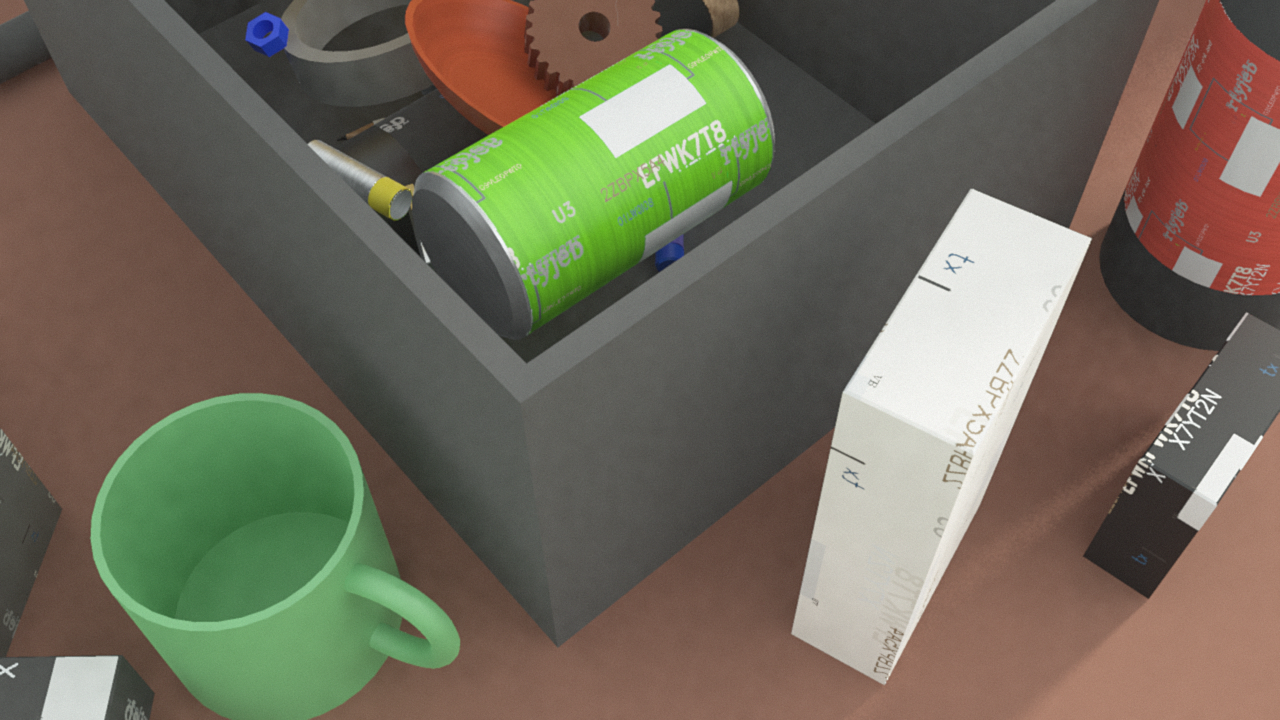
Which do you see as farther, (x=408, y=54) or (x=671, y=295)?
(x=408, y=54)

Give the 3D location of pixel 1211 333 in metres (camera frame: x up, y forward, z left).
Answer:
(0.011, 0.566, -0.246)

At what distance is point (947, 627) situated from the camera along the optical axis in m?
0.503

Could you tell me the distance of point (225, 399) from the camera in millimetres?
462

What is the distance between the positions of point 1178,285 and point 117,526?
42.7cm

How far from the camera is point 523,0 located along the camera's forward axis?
2.321 feet

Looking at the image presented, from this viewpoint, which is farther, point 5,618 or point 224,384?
point 224,384

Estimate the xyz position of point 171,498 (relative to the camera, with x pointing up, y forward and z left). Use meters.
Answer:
(-0.051, 0.482, 0.171)

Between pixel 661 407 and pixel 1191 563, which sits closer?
pixel 661 407

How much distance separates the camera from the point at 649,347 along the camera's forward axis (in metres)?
0.391

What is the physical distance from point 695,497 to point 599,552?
4.9cm

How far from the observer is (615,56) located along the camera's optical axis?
0.565 m

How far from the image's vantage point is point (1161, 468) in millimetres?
454

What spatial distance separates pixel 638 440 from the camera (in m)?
0.428

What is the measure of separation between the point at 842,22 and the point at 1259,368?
0.257 metres

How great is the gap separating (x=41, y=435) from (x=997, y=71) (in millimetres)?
410

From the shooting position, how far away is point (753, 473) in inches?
20.58
